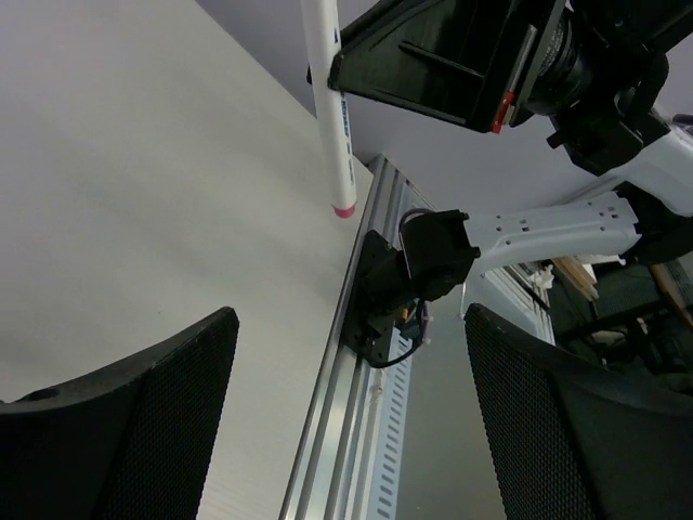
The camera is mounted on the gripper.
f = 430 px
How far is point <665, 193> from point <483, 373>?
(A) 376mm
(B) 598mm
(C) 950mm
A
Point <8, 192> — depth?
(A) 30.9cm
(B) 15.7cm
A
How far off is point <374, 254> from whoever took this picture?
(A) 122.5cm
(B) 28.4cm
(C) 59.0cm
C
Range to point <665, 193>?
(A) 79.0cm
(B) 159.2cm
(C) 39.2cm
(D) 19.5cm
C
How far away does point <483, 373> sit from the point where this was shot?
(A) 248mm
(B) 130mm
B
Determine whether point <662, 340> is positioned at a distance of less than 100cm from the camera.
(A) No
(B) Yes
A
